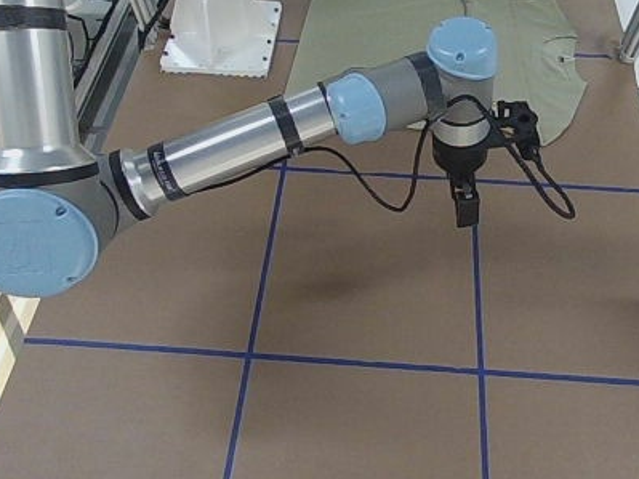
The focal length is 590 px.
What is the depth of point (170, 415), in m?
0.966
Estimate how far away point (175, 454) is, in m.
0.931
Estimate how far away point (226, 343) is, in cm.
103.2
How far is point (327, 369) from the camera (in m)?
1.008
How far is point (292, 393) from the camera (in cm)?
98.5
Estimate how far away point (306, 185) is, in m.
1.229
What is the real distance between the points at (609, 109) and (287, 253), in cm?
80.2
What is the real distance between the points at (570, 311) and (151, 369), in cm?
74.5
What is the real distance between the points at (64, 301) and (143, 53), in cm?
65.3
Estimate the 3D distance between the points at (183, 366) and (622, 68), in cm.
117.8
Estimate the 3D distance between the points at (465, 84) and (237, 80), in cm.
86.9
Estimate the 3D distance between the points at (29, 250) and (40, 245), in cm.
1.2
